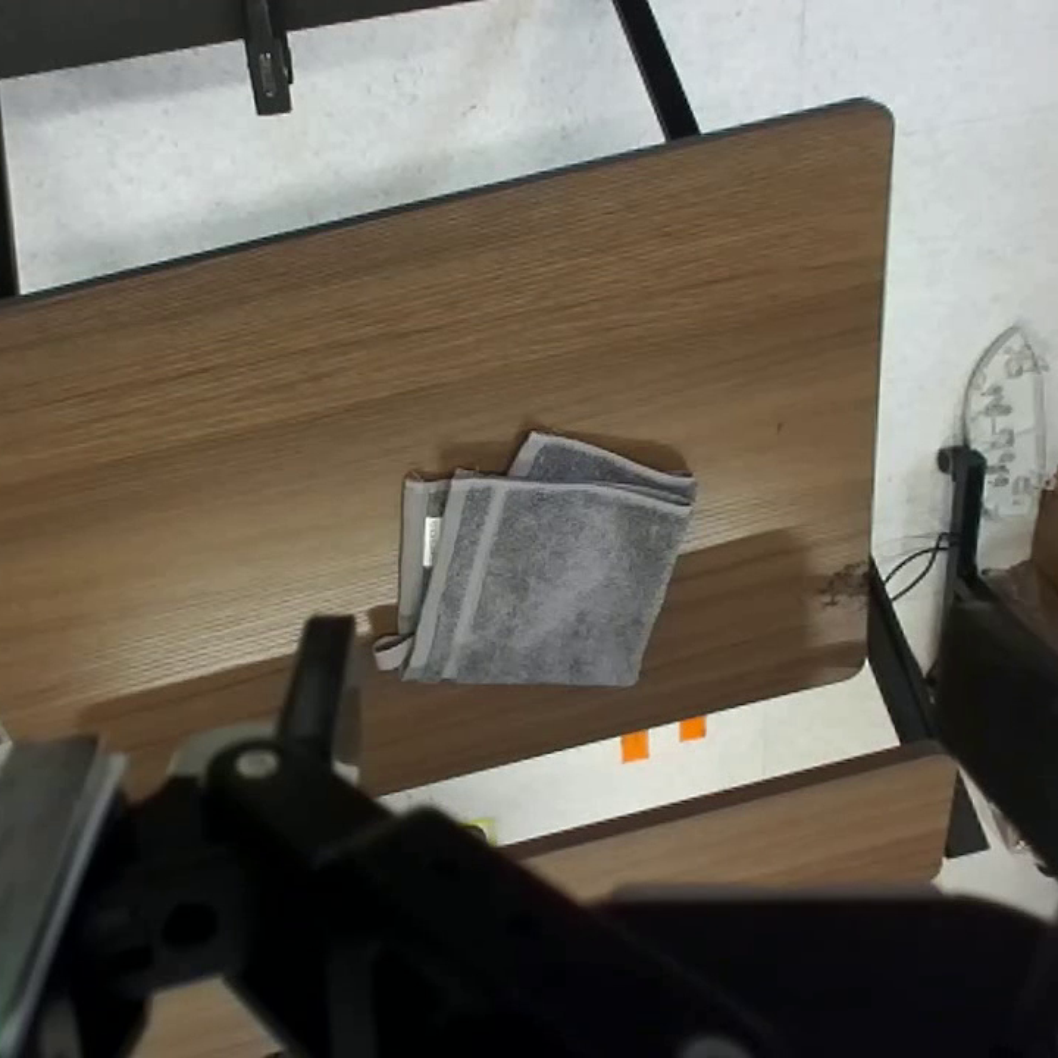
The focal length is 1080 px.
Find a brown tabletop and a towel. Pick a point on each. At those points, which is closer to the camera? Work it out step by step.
Brown tabletop: pixel (194, 426), depth ~ 65.3 cm
Towel: pixel (560, 582), depth ~ 75.8 cm
Depths: 65.3 < 75.8
Closer to the camera: brown tabletop
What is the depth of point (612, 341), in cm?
66.3
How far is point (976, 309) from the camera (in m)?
1.433
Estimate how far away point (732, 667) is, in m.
0.836
